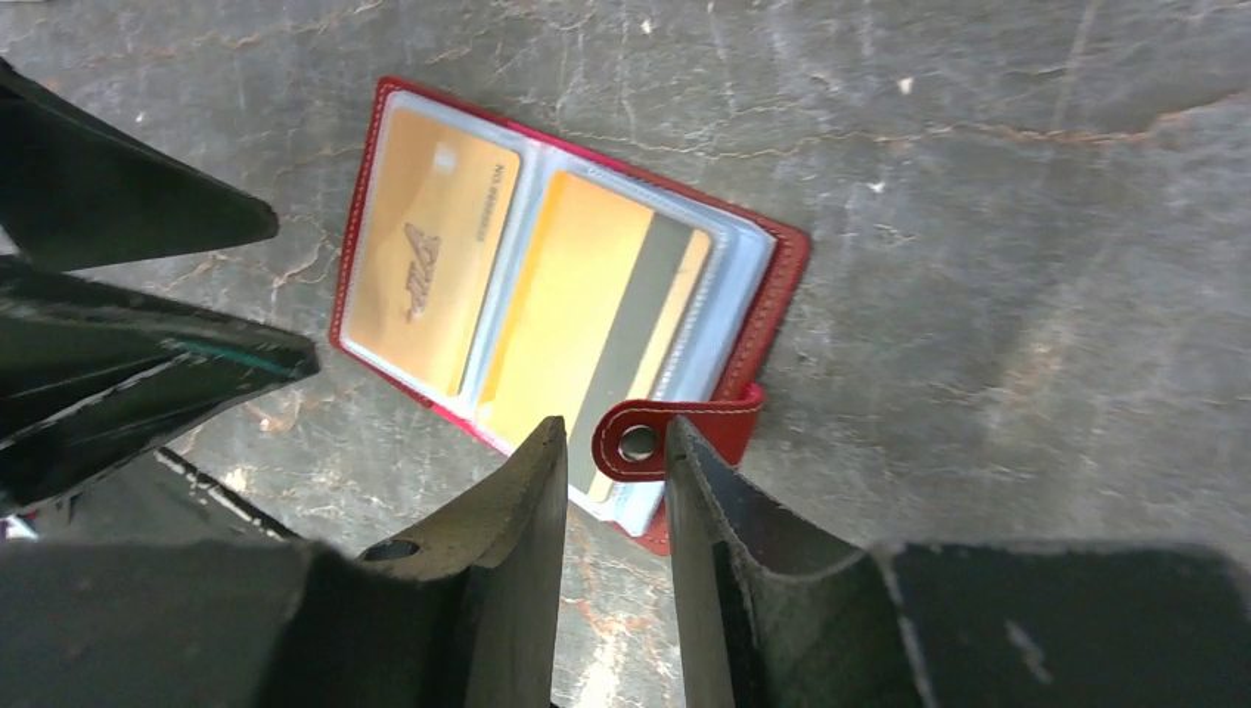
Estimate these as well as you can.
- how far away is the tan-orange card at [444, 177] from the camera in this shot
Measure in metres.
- 0.203 metres
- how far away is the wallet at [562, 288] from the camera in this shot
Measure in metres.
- 0.190 metres
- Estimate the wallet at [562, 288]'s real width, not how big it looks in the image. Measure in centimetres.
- 9.8 centimetres
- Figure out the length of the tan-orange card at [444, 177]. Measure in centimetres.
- 8.4 centimetres
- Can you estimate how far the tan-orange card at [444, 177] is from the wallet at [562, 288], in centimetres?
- 5.5 centimetres
